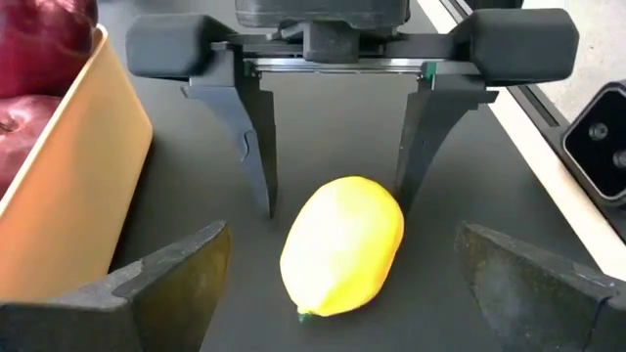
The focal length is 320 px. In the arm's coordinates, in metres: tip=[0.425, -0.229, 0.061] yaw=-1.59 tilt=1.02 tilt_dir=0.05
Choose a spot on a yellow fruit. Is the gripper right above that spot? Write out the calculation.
Yellow fruit: at (344, 239)
Where the gripper would land: (346, 253)
Gap right in the image ≈ 0.000 m
Gap up in the image ≈ 0.005 m
Image right, in the arm's axes = (cos(yaw), sin(yaw)) = (cos(-1.59), sin(-1.59)) = (-0.019, -1.000)
Image up, in the arm's axes = (-sin(yaw), cos(yaw)) = (1.000, -0.019)
Move = gap right * image right + gap up * image up = 0.000 * (-0.019, -1.000) + 0.005 * (1.000, -0.019) = (0.005, 0.000) m
Target = tip + move = (0.425, -0.229) + (0.005, 0.000) = (0.430, -0.229) m
Length of the move = sqrt(0.005^2 + 0.000^2) = 0.005 m
Lined up (within 0.02 m)? 0.005 < 0.02, so yes
